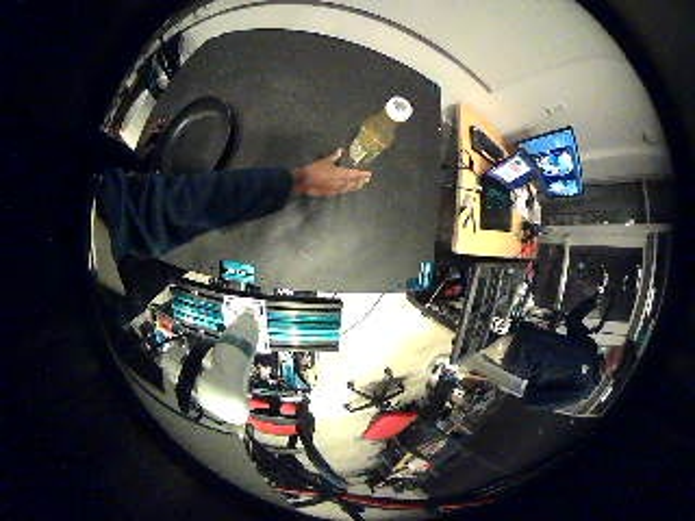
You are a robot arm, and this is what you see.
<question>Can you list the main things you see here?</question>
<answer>Arm, bottle, dark table, black ring, lit screen, desk</answer>
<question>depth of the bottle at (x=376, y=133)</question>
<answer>Roughly 0.29 metres from the viewpoint.</answer>
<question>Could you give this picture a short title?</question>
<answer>Reaching Across the Dark Table</answer>
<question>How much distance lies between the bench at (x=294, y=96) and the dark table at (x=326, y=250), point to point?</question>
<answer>That's roughly 0.44 metres.</answer>
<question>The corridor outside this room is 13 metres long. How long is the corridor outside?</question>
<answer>The corridor is 13 metres long.</answer>
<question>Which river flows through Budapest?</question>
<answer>The Danube</answer>
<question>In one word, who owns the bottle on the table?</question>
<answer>Unknown</answer>
